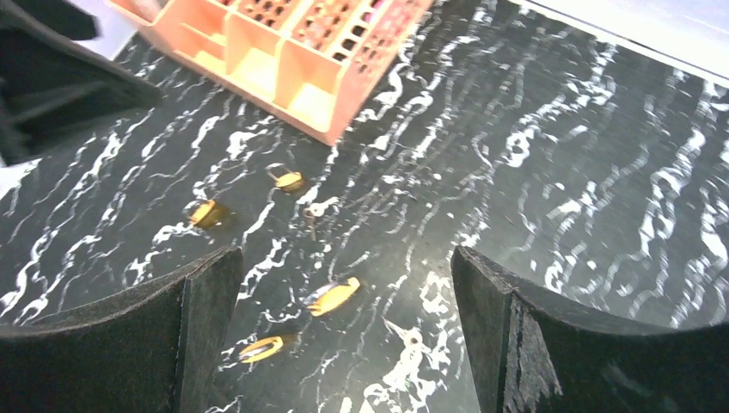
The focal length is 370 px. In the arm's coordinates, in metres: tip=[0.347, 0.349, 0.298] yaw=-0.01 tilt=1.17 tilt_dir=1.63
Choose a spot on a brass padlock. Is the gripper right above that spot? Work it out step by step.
Brass padlock: at (290, 182)
Spot straight below the gripper: (396, 297)
Error right in the picture ≈ -0.117 m
Error up in the picture ≈ 0.130 m
Picture right, in the arm's axes = (cos(yaw), sin(yaw)) = (cos(-0.01), sin(-0.01)) = (1.000, -0.010)
Picture up, in the arm's axes = (-sin(yaw), cos(yaw)) = (0.010, 1.000)
Move = error right × picture right + error up × picture up = -0.117 × (1.000, -0.010) + 0.130 × (0.010, 1.000) = (-0.116, 0.131) m
Target = tip + move = (0.347, 0.349) + (-0.116, 0.131) = (0.231, 0.480) m
Distance to move = √((-0.116)² + 0.131²) = 0.175 m
Lined up (within 0.02 m)? 0.175 ≥ 0.02, so no
